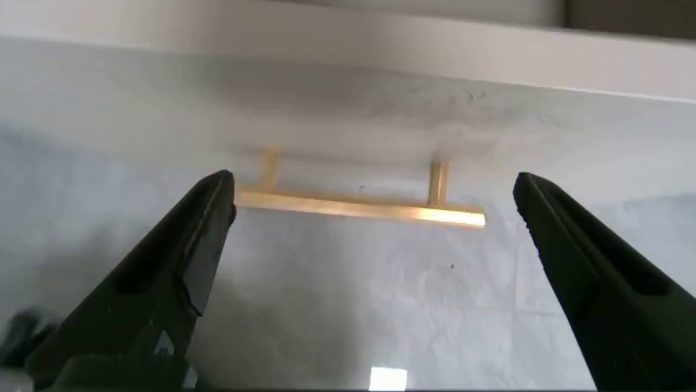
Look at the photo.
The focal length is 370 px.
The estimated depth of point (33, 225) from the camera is 57.3 cm.
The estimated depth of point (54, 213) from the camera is 57.4 cm.
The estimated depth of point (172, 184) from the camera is 57.7 cm.
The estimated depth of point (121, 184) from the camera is 57.7 cm.
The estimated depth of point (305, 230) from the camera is 59.7 cm.
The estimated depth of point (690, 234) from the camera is 57.0 cm.
